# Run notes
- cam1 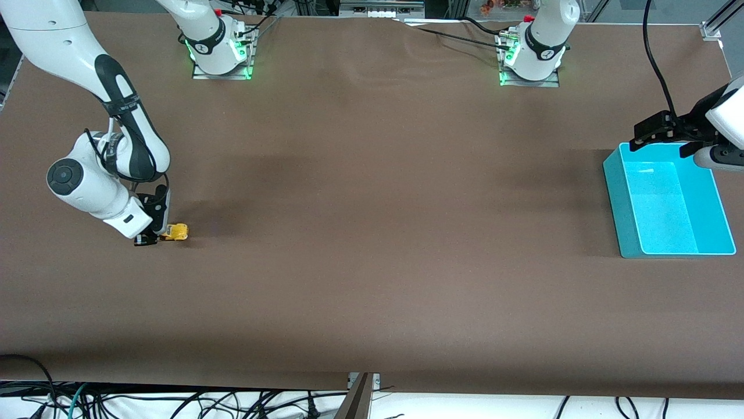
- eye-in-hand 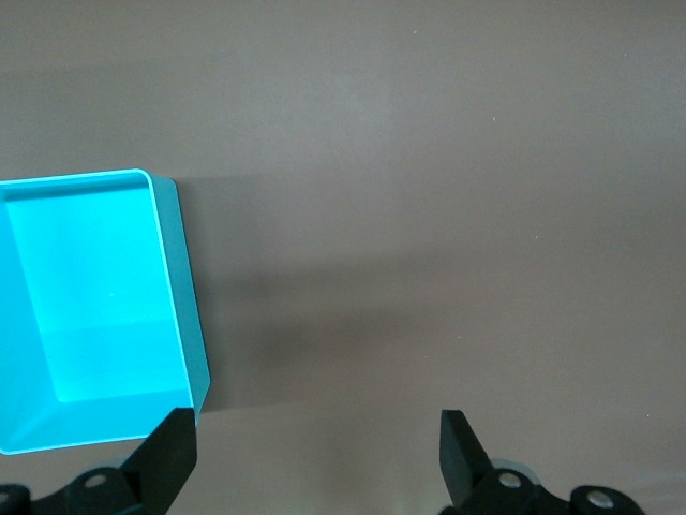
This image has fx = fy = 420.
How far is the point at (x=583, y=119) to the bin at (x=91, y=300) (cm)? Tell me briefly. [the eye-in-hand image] About 71 cm.
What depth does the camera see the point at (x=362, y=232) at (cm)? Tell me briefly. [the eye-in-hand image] Roughly 57 cm.
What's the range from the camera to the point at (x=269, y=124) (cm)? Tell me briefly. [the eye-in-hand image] Roughly 53 cm.
